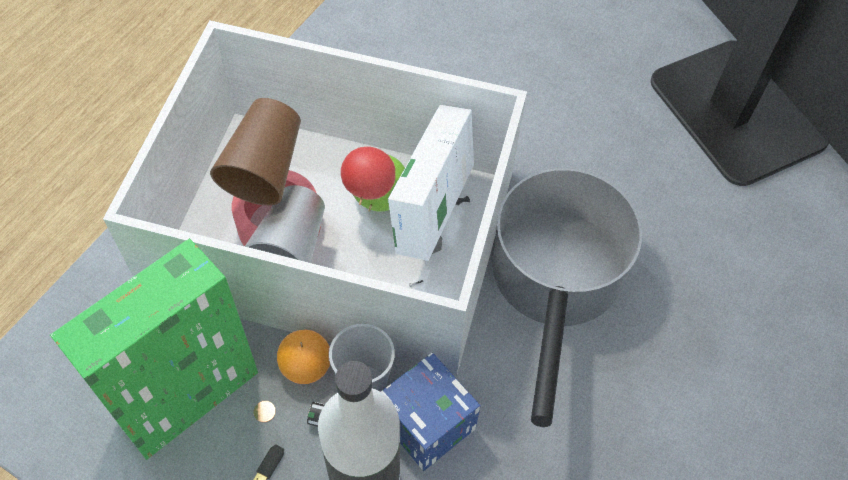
| Distance (the box near (432, 410), the bottle near (359, 429)) | 183 millimetres. |
| camera proximity the box near (432, 410) vs the bottle near (359, 429) | The bottle. |
| camera depth of the spot at pixel (280, 367) | 1049 millimetres. |
| greater camera distance (the spot at pixel (578, 160), the spot at pixel (91, 8)) | The spot at pixel (91, 8). |
| range to the spot at pixel (271, 435) | 1045 millimetres. |
| front-most of the spot at pixel (535, 421), the spot at pixel (461, 203) | The spot at pixel (535, 421). |
| the spot at pixel (242, 369) camera distance | 1045 millimetres. |
